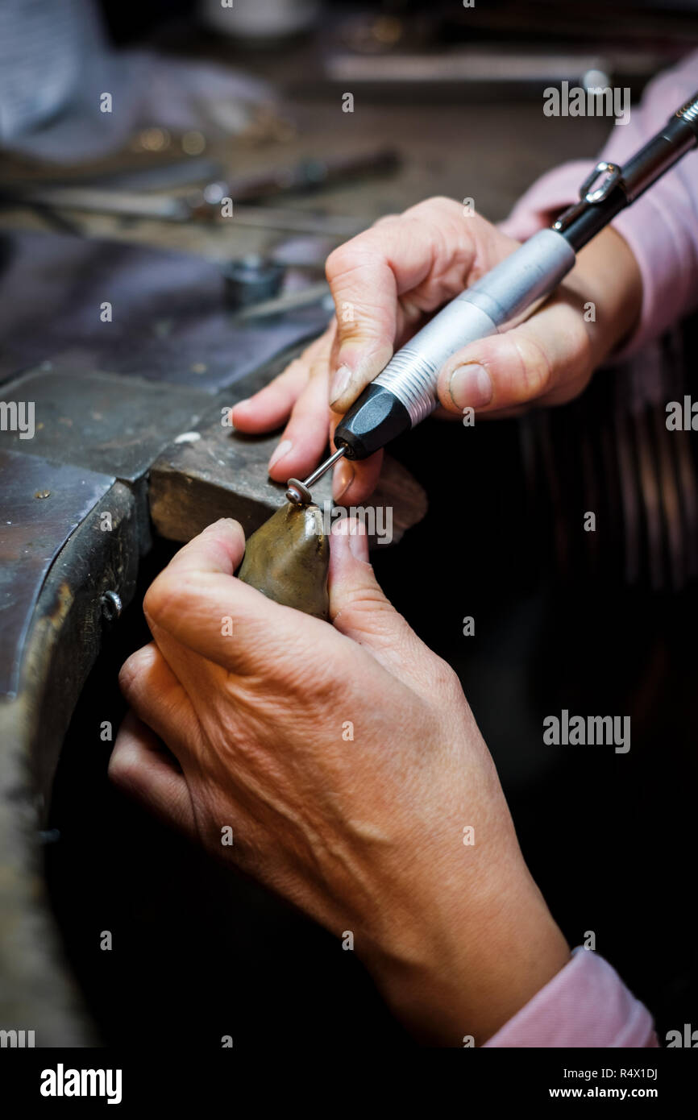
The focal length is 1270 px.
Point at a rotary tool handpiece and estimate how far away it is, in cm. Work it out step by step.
Pixel: (448, 338)
Endpoints: (338, 447), (562, 236)
Size in pixels = √((562 - 338)² + (447 - 236)²) = 308 px
True size ≈ 10.5 cm
Depth = focal length · true size / size in pixels = 1270 · 10.5 / 308 = 43.3 cm
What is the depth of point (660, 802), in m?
0.637
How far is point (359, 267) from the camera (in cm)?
46.2
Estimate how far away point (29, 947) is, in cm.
31.1
